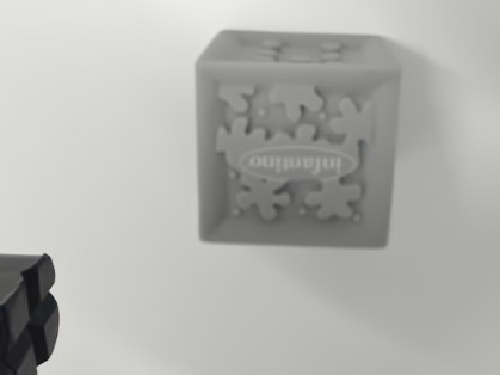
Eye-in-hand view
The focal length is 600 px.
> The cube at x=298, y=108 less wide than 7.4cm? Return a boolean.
true
